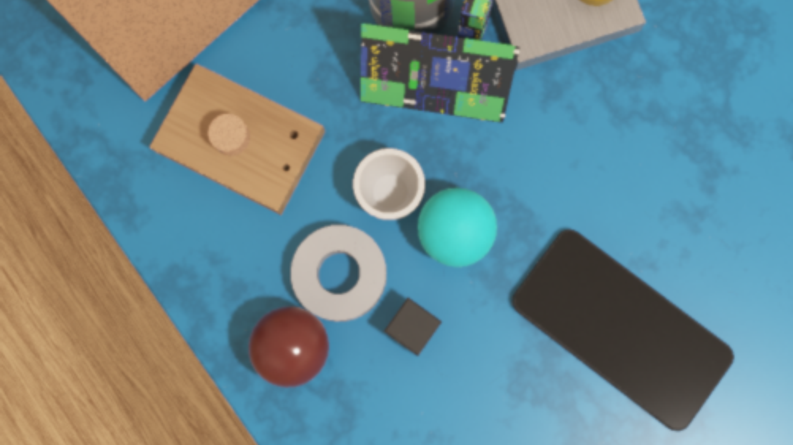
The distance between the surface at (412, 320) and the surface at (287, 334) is 9.0 cm.
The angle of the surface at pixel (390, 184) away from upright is 88 deg.
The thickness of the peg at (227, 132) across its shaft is 2.8 cm.
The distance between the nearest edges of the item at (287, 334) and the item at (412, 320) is 4.0 cm.
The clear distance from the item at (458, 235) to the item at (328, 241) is 3.0 cm.
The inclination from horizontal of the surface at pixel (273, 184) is 0 deg.
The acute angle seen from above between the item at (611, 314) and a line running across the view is 38 deg.
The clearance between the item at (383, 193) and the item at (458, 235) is 0.4 cm.
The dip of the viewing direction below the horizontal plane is 82 deg.
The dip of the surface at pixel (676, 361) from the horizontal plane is 0 deg.
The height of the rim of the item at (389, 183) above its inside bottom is 3.6 cm.
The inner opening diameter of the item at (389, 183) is 4.3 cm.
